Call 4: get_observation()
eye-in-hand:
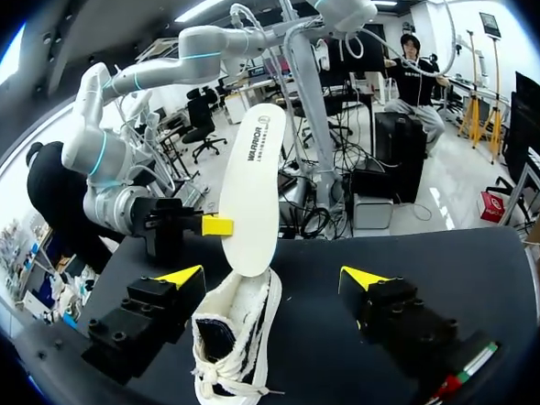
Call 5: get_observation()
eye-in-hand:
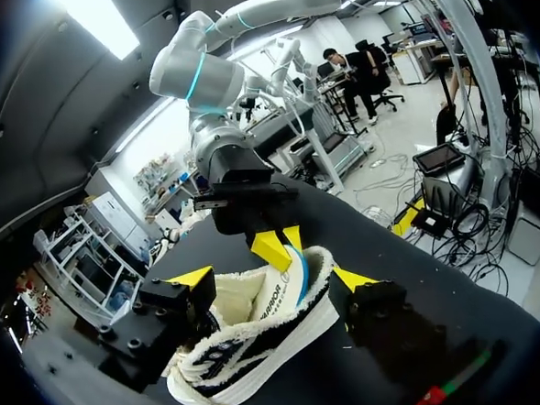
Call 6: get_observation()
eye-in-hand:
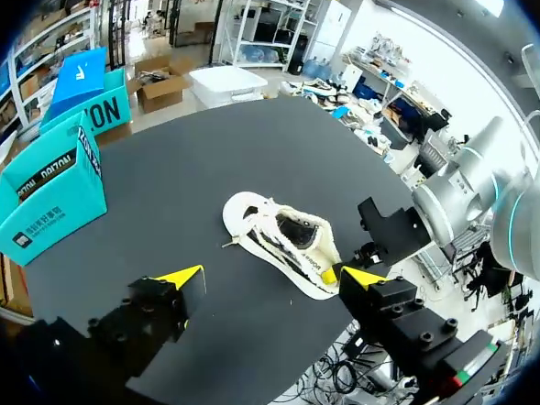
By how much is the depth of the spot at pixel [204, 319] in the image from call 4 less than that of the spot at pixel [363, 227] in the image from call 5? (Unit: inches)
2.5

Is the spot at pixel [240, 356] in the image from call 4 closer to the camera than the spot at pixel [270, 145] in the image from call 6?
yes

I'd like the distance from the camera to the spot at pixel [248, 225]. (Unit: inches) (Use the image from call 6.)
11.6

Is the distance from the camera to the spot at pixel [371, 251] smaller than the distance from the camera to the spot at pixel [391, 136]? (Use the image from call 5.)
yes

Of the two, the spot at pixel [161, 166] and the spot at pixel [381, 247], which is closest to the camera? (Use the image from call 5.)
spot at pixel [381, 247]

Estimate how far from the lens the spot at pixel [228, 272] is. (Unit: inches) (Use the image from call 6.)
12.2

